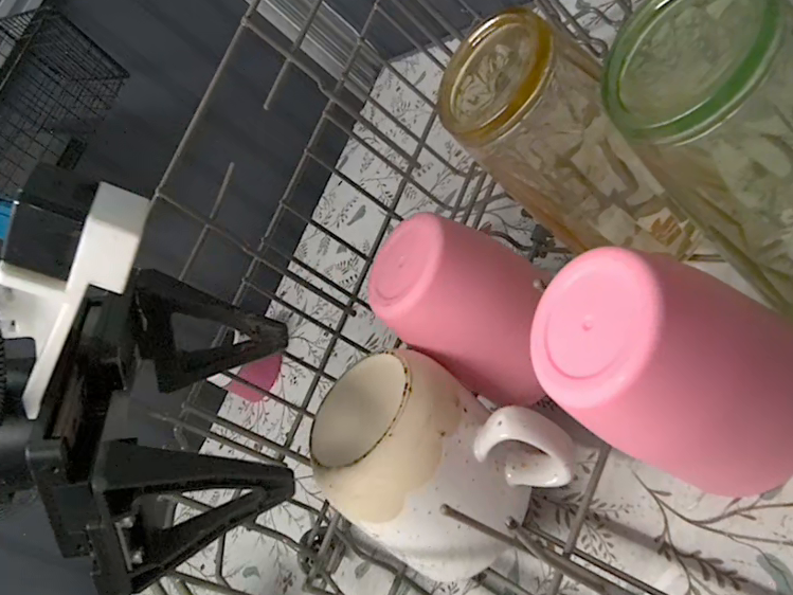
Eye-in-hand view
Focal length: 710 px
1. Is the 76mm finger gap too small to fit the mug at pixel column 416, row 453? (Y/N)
Y
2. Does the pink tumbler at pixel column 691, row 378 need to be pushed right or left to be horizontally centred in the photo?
left
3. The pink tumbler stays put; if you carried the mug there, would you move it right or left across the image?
right
